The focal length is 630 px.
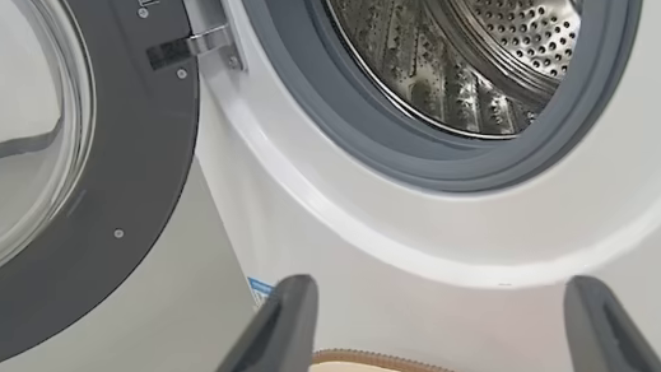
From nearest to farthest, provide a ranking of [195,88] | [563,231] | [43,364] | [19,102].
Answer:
[563,231] < [19,102] < [195,88] < [43,364]

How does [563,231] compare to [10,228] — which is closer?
[563,231]

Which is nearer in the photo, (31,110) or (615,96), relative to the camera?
(615,96)

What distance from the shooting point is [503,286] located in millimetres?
451

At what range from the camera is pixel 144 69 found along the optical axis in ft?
1.68

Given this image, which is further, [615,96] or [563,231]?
[563,231]

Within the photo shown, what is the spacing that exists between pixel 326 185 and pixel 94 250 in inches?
7.73

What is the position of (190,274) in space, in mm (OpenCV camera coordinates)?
(-211, 137, 984)

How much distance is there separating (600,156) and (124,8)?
0.36 meters

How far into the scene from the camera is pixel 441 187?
1.545 ft

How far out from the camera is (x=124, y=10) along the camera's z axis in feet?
1.61

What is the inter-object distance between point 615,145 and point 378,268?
24.7 cm

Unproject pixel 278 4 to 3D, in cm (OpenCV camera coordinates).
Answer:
(-4.1, -14.4, 50.6)

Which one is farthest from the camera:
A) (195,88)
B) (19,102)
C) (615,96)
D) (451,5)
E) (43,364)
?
(43,364)

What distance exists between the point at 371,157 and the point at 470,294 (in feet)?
0.45

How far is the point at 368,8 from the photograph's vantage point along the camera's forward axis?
67.3cm

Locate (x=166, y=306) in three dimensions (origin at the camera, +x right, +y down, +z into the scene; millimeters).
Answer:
(-229, 172, 915)

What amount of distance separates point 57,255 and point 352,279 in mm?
243

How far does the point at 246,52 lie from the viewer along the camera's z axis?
0.54 metres

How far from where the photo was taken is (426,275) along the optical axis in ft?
1.66

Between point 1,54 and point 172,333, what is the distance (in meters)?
0.50

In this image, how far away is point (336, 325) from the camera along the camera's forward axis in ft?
2.10

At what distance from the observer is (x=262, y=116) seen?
1.865 feet
